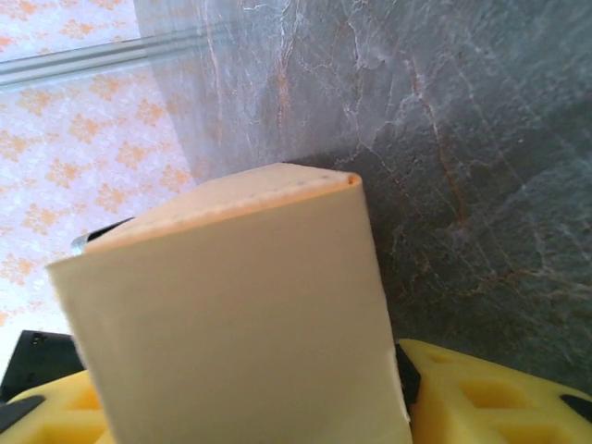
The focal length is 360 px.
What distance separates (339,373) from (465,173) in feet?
0.168

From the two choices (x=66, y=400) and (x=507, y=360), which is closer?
(x=66, y=400)

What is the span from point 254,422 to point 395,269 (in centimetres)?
7.6

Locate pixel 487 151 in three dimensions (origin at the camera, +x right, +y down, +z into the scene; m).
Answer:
(0.039, -0.014, 0.074)

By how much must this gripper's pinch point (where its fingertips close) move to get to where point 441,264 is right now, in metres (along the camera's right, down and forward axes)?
(0.039, -0.023, 0.007)

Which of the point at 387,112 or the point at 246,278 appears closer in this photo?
the point at 246,278

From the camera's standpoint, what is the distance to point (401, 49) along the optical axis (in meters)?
0.085

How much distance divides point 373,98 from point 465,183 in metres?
0.037

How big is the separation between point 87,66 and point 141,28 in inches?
6.46

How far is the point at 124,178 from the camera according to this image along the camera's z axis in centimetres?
69.3

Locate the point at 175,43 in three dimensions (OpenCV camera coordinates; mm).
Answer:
(-124, -175, 358)

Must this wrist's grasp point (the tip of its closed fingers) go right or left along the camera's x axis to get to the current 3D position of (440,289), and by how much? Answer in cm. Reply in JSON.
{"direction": "right", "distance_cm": 4.1}

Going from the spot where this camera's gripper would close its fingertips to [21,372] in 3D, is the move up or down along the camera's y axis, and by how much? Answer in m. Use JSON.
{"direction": "down", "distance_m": 0.066}

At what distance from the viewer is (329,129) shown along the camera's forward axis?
0.132 metres

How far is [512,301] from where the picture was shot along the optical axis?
8.1 cm

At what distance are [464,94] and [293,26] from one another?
0.079 metres

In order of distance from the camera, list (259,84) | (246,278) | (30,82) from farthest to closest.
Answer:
1. (30,82)
2. (259,84)
3. (246,278)

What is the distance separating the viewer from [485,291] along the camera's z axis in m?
0.089

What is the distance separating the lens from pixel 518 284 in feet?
0.258

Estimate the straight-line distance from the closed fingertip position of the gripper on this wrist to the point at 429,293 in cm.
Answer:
4.5

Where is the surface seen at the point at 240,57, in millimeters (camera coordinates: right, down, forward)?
(-31, -86, 193)

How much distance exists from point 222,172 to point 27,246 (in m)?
0.500

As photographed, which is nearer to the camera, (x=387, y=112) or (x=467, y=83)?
(x=467, y=83)

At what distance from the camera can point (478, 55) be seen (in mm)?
68

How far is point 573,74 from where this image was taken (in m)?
0.055

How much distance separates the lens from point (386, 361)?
67mm

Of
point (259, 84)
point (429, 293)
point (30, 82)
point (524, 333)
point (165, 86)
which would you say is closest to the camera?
point (524, 333)
